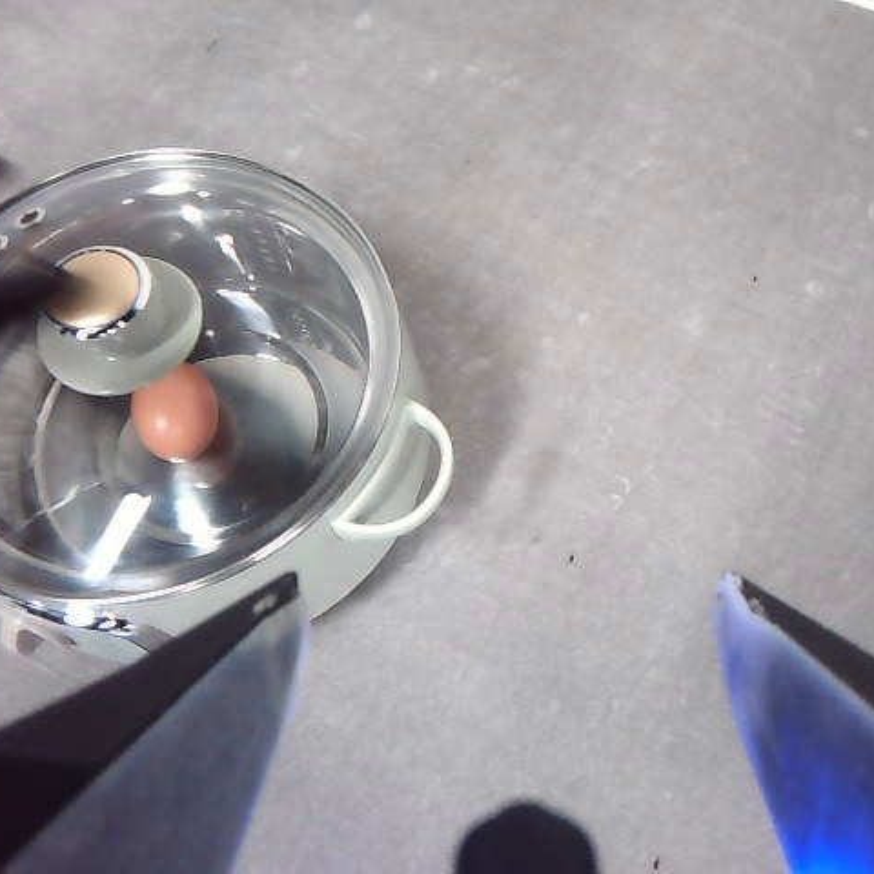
- tool tip to the egg near (177, 410) along axis: 28.7 cm
- gap fingertips the seated lid near (281, 365): 40.7 cm
- the egg near (177, 410) L/R: Left
